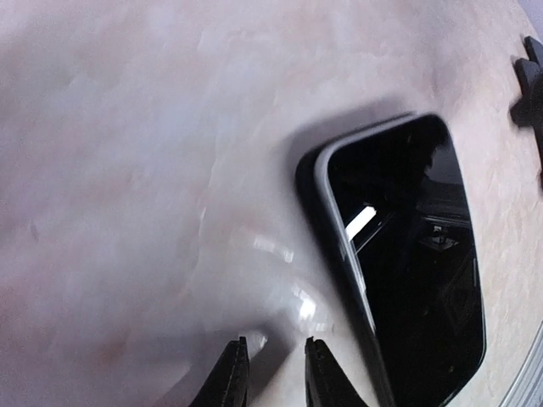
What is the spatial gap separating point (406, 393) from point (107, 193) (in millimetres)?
150

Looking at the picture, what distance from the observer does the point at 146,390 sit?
0.276 ft

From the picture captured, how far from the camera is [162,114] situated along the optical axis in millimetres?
94

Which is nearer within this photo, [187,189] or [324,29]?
[187,189]

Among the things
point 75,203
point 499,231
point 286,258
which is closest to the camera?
point 75,203

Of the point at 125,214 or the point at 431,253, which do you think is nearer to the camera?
the point at 125,214

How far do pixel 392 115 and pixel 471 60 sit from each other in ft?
0.362

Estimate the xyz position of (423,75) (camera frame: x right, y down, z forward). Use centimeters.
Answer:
(8.3, -7.0, 14.0)

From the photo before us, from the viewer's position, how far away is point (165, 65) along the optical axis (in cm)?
9.5

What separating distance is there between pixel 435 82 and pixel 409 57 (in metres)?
0.022

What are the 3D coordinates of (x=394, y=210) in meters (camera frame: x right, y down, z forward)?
(0.047, 0.003, 0.108)

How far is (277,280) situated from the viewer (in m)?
0.103

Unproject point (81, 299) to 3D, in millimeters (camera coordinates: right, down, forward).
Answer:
(-62, 31, 80)

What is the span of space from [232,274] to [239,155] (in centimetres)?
4.1

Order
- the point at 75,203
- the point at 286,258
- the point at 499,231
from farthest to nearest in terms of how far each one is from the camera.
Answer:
the point at 499,231 → the point at 286,258 → the point at 75,203

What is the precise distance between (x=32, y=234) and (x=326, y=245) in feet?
0.345

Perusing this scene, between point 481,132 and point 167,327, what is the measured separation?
0.658 ft

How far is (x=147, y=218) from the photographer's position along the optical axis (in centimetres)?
9.0

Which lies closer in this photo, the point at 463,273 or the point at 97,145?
the point at 97,145

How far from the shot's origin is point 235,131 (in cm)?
10.2

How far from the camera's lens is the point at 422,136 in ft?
0.378

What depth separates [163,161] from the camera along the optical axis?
93 mm

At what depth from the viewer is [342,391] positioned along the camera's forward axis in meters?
0.063
